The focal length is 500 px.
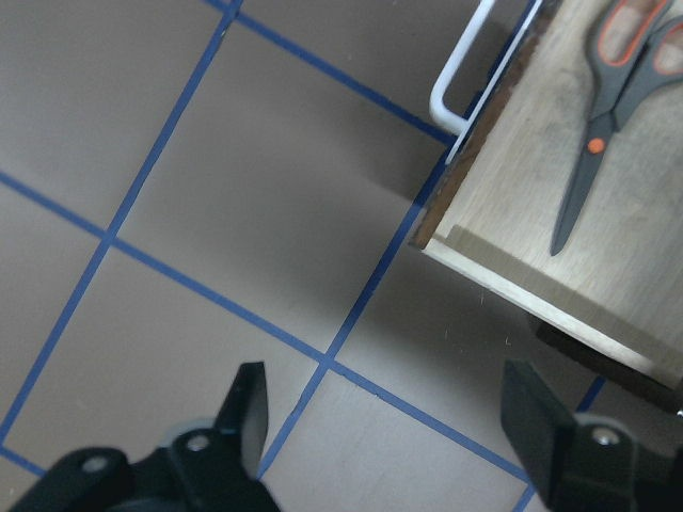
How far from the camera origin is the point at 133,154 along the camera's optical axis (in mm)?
458

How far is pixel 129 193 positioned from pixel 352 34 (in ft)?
0.82

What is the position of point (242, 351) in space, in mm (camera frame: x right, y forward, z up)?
(-101, 472, -92)

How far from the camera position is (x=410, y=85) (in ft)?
1.50

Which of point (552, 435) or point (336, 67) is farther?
point (336, 67)

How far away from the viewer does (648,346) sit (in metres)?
0.35

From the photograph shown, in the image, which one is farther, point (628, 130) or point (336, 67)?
point (336, 67)

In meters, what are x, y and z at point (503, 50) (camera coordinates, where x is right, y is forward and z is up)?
(0.140, 0.457, 0.187)

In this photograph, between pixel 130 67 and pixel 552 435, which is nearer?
pixel 552 435

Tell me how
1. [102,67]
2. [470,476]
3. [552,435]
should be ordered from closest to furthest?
[552,435]
[102,67]
[470,476]

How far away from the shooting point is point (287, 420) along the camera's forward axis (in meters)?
0.48

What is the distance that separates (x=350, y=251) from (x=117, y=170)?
0.23m

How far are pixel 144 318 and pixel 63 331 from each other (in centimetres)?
7.8

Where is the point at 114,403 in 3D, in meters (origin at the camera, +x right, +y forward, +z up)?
(-0.224, 0.474, -0.142)

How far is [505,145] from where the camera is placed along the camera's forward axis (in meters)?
0.35

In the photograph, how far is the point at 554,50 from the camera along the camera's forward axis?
34.5cm

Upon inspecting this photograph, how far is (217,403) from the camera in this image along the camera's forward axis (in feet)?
1.56

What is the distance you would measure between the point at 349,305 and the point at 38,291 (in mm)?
291

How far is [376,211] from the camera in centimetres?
46.4

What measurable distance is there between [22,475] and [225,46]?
45.1 cm

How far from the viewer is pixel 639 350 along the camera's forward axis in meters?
0.35

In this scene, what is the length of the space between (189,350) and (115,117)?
0.23 metres

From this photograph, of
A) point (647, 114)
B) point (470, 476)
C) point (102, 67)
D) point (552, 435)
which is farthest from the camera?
point (470, 476)
